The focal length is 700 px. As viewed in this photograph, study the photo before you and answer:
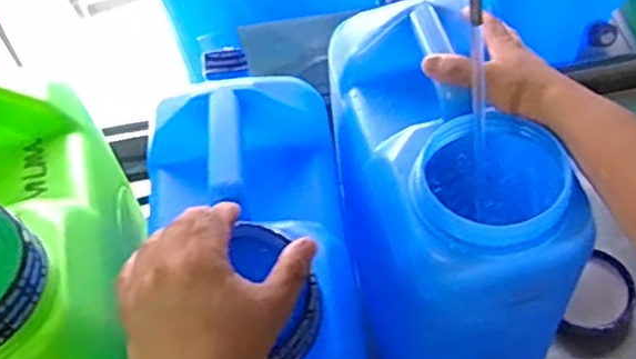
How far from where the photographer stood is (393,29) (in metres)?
0.645

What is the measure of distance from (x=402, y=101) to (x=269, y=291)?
27.0 cm

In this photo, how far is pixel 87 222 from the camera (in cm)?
58.9

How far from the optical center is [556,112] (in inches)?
20.81

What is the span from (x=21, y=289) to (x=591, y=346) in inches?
25.67

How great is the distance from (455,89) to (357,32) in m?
0.143

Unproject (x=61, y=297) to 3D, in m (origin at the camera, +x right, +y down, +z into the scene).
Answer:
(-0.185, 0.086, 0.526)

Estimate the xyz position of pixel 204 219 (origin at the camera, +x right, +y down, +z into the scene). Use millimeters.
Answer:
(-73, 26, 465)

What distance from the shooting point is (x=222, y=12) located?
3.250 feet

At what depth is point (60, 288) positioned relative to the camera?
52.8 centimetres

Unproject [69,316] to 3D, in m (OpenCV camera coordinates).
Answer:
(-0.180, 0.100, 0.527)

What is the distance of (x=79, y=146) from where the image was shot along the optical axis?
66.6 centimetres

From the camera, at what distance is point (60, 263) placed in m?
0.538

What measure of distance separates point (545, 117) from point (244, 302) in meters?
0.277

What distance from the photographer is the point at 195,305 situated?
1.399 feet

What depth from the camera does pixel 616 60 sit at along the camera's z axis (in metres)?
1.082

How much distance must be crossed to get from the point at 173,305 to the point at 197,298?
0.015 metres
